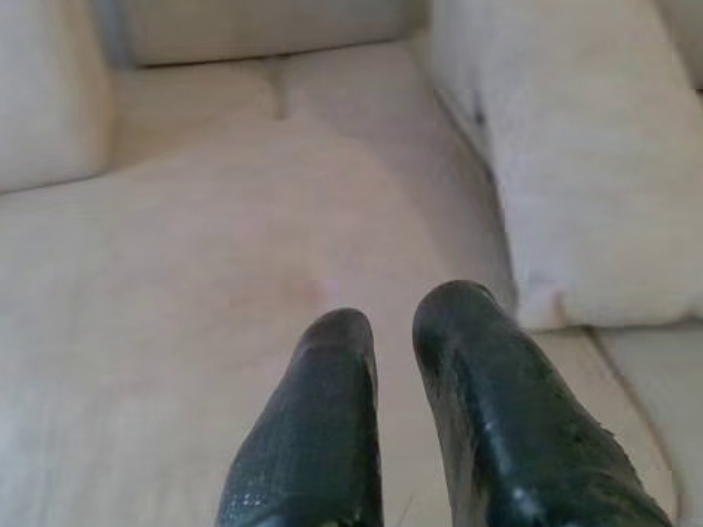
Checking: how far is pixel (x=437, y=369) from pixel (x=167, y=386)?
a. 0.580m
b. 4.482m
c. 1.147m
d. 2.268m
a

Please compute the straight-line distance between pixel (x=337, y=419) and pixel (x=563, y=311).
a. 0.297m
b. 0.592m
b

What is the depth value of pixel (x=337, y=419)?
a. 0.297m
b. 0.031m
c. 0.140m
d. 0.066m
d

